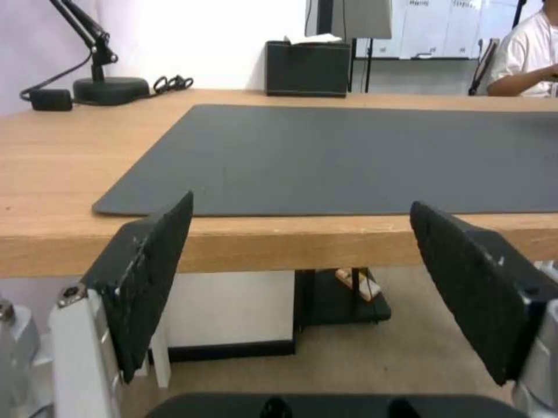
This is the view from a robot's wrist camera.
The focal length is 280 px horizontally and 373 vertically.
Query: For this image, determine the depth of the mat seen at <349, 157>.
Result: 339 mm.
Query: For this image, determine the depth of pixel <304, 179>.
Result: 282 mm.
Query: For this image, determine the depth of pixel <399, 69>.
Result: 2902 mm.
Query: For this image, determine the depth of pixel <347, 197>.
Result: 249 mm.
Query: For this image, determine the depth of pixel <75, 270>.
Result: 208 mm.
